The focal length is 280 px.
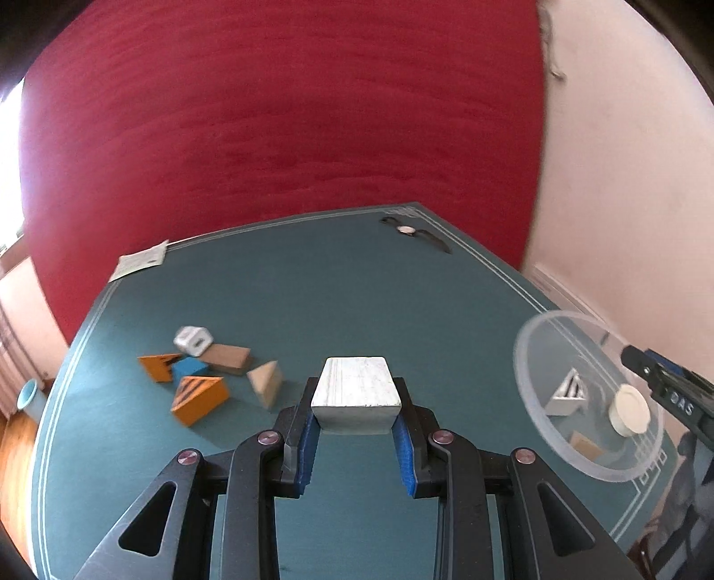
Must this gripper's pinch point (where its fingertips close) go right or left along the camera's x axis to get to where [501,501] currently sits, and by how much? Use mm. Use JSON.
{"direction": "right", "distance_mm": 43}

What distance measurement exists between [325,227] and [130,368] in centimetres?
44.2

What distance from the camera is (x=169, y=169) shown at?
453 mm

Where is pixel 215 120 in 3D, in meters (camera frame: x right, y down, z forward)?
(-0.311, -0.419, 0.430)

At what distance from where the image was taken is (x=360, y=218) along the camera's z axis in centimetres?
58.7

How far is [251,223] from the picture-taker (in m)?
0.58

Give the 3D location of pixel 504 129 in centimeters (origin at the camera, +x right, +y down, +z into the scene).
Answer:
(43.7, -54.9, 60.2)

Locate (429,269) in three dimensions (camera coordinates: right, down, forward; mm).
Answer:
(111, -68, 417)

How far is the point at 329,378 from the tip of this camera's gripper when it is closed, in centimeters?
3.1

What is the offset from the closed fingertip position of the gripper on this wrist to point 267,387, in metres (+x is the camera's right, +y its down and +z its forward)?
(-0.078, 0.029, 0.092)

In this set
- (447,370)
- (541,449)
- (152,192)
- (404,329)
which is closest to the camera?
(541,449)

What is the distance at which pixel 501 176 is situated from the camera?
27.55 inches

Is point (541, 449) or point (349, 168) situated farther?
point (349, 168)

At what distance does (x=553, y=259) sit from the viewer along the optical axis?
807 mm

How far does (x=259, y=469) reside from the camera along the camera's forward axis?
6.4 centimetres

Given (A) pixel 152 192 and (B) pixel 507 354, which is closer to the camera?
(B) pixel 507 354

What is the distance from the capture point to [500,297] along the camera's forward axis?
362 millimetres

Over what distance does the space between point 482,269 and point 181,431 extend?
46.8 centimetres

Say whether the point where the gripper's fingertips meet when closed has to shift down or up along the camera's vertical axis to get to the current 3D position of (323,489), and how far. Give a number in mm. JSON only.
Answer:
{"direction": "down", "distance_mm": 96}

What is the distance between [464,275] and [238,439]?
1.226 ft

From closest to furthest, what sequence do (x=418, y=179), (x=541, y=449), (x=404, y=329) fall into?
1. (x=541, y=449)
2. (x=404, y=329)
3. (x=418, y=179)

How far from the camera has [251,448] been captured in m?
0.07

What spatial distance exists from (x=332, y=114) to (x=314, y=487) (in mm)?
662

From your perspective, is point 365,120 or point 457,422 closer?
point 457,422

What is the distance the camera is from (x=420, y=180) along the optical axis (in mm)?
649

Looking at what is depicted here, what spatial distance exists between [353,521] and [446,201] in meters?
0.76

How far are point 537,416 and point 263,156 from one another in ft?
2.15
